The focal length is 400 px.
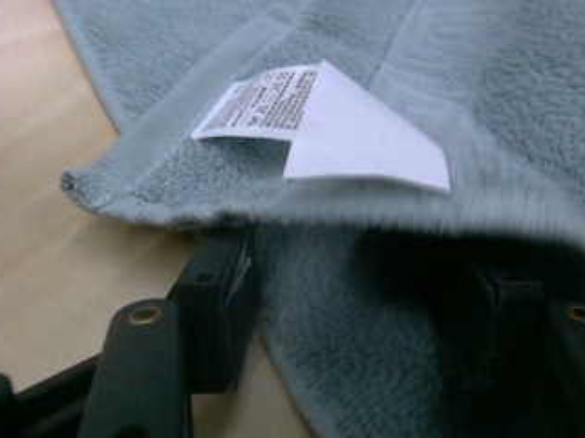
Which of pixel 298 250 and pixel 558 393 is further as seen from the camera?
pixel 298 250

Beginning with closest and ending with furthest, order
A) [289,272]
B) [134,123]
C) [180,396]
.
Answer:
[180,396] < [289,272] < [134,123]

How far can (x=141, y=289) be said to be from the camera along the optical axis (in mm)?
109

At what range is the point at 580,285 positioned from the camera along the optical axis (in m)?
0.077

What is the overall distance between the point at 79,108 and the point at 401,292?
0.406ft

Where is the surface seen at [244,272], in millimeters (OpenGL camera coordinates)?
(-11, -12, -89)

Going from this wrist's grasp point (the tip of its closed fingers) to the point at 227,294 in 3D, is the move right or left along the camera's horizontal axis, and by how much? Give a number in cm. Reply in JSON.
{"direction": "left", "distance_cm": 2.5}

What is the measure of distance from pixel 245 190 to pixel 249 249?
0.061 feet

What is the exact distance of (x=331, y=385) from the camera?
8.9 cm

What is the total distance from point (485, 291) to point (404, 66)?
0.124 m

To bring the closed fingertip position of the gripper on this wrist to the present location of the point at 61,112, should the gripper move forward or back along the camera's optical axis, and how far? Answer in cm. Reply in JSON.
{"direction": "forward", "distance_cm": 3.1}

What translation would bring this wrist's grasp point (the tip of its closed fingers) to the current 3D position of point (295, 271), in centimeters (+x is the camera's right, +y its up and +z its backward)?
(-1.2, -0.6, 1.0)

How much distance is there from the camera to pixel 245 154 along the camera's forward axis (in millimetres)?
120

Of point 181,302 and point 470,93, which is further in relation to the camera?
point 470,93

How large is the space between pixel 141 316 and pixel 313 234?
0.173 feet

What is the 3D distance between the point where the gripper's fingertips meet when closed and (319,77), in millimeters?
57

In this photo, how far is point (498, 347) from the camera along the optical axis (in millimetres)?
70

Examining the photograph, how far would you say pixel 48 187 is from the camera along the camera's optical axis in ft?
0.391

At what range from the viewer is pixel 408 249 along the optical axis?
0.104 metres

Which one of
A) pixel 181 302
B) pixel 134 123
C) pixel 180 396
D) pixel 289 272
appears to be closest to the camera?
pixel 180 396

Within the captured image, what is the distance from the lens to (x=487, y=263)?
75 millimetres

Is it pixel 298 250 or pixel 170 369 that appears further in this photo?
pixel 298 250

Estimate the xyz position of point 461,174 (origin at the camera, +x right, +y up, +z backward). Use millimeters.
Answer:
(40, 11, -93)

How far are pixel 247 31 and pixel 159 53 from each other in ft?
0.127

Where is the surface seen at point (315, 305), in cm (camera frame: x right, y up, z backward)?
(0.6, -2.1, -9.8)

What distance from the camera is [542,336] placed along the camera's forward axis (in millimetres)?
66

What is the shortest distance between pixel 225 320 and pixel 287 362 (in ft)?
0.089
